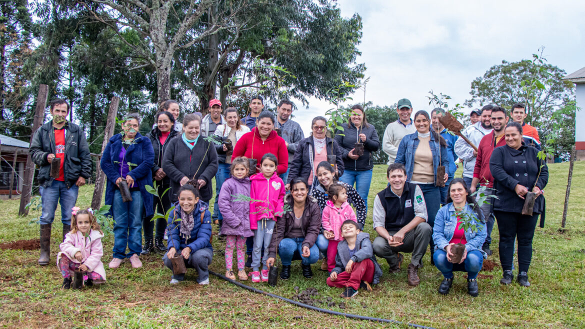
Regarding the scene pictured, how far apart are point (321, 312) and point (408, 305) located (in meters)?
0.80

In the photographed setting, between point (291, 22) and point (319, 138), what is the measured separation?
12819 millimetres

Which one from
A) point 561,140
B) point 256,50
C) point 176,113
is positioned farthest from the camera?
point 256,50

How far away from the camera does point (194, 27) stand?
16016 millimetres

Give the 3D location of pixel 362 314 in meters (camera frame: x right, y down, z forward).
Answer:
(0.58, 1.25, 3.31)

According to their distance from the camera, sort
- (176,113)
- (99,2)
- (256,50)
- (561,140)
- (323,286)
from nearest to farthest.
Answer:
1. (323,286)
2. (176,113)
3. (561,140)
4. (99,2)
5. (256,50)

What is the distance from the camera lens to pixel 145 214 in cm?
485

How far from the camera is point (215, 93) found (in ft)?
57.4

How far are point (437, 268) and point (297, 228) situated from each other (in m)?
1.58

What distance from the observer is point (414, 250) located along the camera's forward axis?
4254 millimetres

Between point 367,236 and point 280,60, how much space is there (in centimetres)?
1354

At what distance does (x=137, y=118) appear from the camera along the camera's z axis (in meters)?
4.87

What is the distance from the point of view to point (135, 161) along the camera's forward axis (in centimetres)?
473

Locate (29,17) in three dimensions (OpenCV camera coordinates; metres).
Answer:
(-13.19, -7.37, 20.03)

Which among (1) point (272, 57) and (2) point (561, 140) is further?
(1) point (272, 57)

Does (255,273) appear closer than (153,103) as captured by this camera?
Yes

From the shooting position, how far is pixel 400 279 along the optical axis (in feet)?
14.0

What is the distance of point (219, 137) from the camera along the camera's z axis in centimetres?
552

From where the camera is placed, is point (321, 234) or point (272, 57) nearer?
point (321, 234)

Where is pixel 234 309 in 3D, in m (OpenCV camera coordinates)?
(-0.48, 1.22, 3.34)

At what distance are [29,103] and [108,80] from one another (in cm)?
479

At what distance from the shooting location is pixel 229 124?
564 centimetres

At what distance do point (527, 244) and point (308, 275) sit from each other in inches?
89.2
